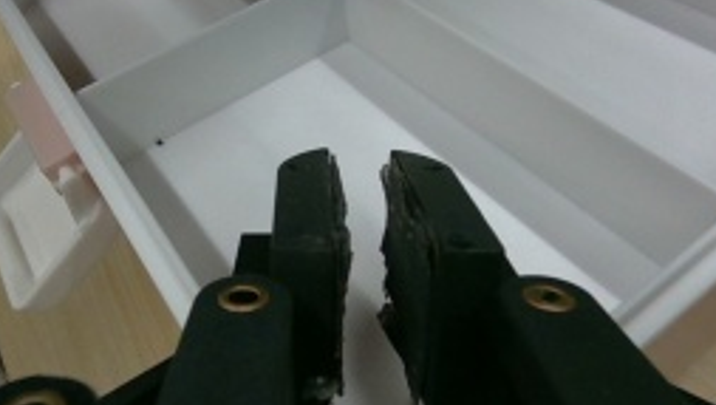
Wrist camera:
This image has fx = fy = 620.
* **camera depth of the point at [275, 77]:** 0.162 meters.
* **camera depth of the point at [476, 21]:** 0.179 meters.
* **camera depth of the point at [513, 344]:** 0.066 meters.
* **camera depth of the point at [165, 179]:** 0.143 meters.
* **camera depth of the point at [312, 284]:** 0.074 meters.
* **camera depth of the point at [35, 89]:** 0.126 meters.
